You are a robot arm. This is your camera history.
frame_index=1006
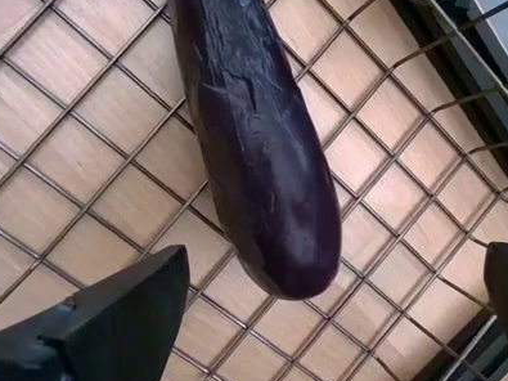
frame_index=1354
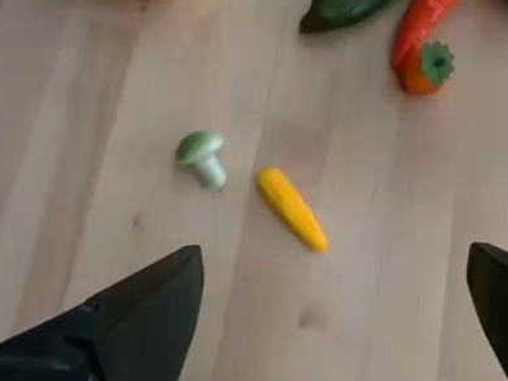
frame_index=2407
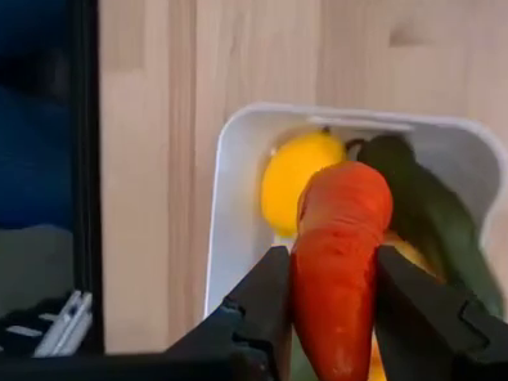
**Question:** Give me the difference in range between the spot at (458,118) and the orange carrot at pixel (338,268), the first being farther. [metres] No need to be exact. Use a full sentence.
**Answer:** The depth gap between the orange carrot at pixel (338,268) and the farther spot at (458,118) is 0.15 meters.

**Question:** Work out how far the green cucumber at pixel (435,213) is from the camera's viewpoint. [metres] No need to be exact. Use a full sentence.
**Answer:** The green cucumber at pixel (435,213) sits 0.19 meters from the camera.

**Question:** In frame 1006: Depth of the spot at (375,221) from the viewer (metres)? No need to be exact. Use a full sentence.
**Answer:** Along the camera's viewing axis, the spot at (375,221) is 0.19 meters out.

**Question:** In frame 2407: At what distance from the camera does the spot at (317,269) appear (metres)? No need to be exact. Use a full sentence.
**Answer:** The camera depth at the spot at (317,269) is 0.09 meters.

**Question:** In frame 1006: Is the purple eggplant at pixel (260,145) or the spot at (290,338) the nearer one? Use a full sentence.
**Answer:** Of the purple eggplant at pixel (260,145) and the spot at (290,338), the shallower in depth is the purple eggplant at pixel (260,145).

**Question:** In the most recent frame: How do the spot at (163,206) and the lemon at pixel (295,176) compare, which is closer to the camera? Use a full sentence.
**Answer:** Between the spot at (163,206) and the lemon at pixel (295,176), the lens is nearest to the lemon at pixel (295,176).

